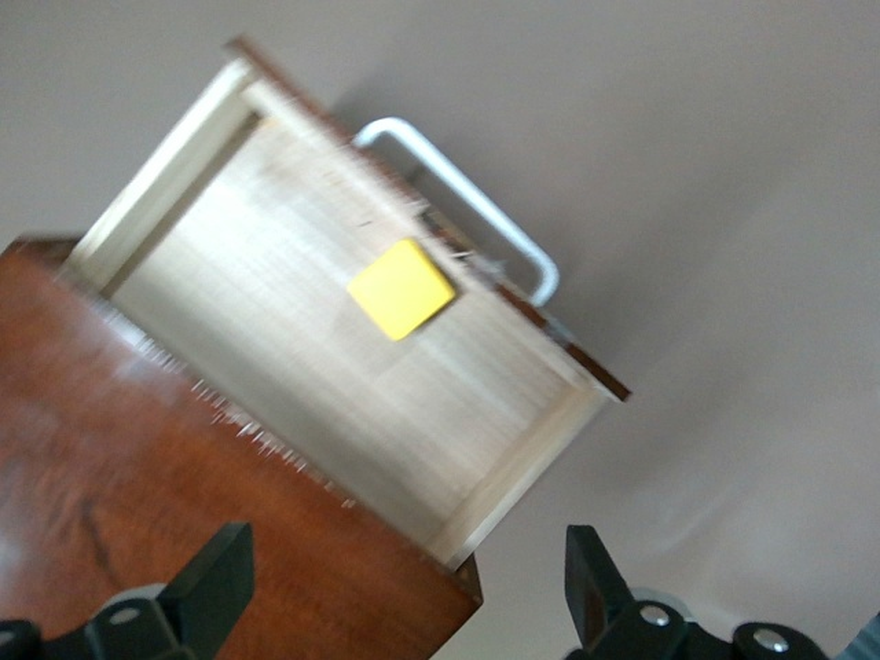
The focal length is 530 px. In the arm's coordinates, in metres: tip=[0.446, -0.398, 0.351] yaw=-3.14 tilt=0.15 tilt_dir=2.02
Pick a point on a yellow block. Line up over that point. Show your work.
Yellow block: pixel (402, 289)
Where the gripper would land: (409, 348)
Gap right in the picture ≈ -0.004 m
Gap up in the picture ≈ 0.048 m
Picture right, in the arm's axes = (cos(yaw), sin(yaw)) = (cos(-3.14), sin(-3.14)) = (-1.000, -0.002)
Picture up, in the arm's axes = (-sin(yaw), cos(yaw)) = (0.002, -1.000)
Move = gap right × picture right + gap up × picture up = -0.004 × (-1.000, -0.002) + 0.048 × (0.002, -1.000) = (0.004, -0.048) m
Target = tip + move = (0.446, -0.398) + (0.004, -0.048) = (0.450, -0.446) m
Length of the move = √(0.004² + (-0.048)²) = 0.048 m
Lined up to begin with (within 0.02 m)? 0.048 ≥ 0.02, so no
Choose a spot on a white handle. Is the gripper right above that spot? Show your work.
White handle: pixel (545, 288)
Where the gripper would land: (409, 348)
Gap right in the picture ≈ 0.109 m
Gap up in the picture ≈ 0.040 m
Picture right, in the arm's axes = (cos(yaw), sin(yaw)) = (cos(-3.14), sin(-3.14)) = (-1.000, -0.002)
Picture up, in the arm's axes = (-sin(yaw), cos(yaw)) = (0.002, -1.000)
Move = gap right × picture right + gap up × picture up = 0.109 × (-1.000, -0.002) + 0.040 × (0.002, -1.000) = (-0.109, -0.040) m
Target = tip + move = (0.446, -0.398) + (-0.109, -0.040) = (0.337, -0.438) m
Length of the move = √((-0.109)² + (-0.040)²) = 0.116 m
Lined up (within 0.02 m)? 0.116 ≥ 0.02, so no
